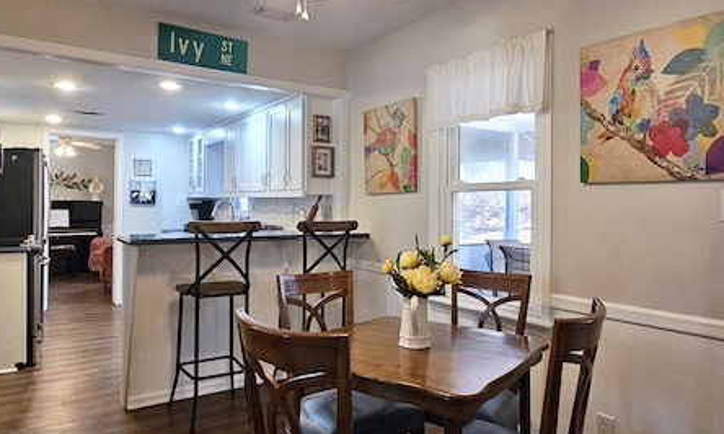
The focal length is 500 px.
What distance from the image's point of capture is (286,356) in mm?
1206

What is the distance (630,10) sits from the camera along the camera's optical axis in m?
2.06

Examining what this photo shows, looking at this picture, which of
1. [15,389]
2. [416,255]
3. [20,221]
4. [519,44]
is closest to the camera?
[416,255]

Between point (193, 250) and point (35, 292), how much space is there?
1650mm

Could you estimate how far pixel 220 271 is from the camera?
341 cm

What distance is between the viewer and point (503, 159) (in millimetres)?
2761

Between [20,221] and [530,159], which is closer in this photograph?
[530,159]

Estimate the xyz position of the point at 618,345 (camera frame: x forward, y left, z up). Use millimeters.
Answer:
(2141, -1098, -544)

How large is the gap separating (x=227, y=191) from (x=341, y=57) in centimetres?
279

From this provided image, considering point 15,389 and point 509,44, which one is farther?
point 15,389

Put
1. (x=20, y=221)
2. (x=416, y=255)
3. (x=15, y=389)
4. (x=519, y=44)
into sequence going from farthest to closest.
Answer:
(x=20, y=221) > (x=15, y=389) > (x=519, y=44) > (x=416, y=255)

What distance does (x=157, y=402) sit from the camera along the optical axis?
128 inches

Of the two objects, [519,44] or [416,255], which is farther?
[519,44]

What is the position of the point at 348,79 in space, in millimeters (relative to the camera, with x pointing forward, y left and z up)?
(3937, 110, 1103)

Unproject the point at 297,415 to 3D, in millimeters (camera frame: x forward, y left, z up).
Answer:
(1365, 171, -526)

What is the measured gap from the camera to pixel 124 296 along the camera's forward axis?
324 cm

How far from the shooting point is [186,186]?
25.3 feet

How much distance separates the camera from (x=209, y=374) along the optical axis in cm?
348

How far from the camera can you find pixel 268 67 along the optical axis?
356 centimetres

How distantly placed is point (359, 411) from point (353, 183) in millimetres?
2273

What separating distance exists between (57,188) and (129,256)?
7.50m

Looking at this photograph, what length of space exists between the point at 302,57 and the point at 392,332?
2448mm

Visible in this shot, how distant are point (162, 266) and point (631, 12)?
294cm
